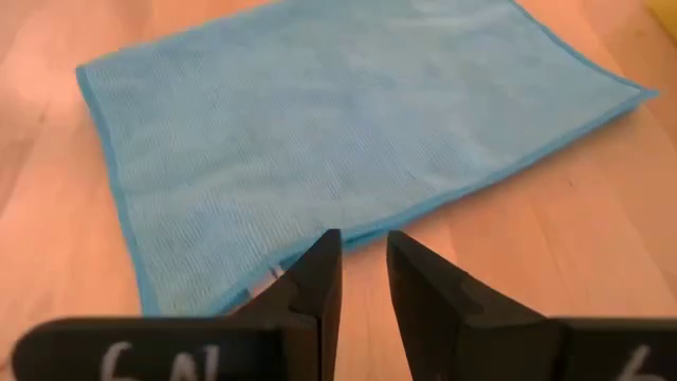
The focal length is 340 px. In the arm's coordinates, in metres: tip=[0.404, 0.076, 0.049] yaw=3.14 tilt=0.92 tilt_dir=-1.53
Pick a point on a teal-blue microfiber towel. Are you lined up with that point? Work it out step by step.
Teal-blue microfiber towel: pixel (315, 115)
Going straight down, the gripper lands at: (369, 296)
Offset right in the picture ≈ -0.029 m
Offset up in the picture ≈ 0.109 m
Picture right, in the arm's axes = (cos(yaw), sin(yaw)) = (cos(3.14), sin(3.14)) = (-1.000, 0.002)
Picture up, in the arm's axes = (-sin(yaw), cos(yaw)) = (-0.002, -1.000)
Move = offset right · picture right + offset up · picture up = -0.029 · (-1.000, 0.002) + 0.109 · (-0.002, -1.000) = (0.029, -0.109) m
Goal = tip + move = (0.404, 0.076) + (0.029, -0.109) = (0.433, -0.033) m
Distance to move = √(0.029² + (-0.109)²) = 0.113 m
Lined up (within 0.02 m)? 0.113 ≥ 0.02, so no
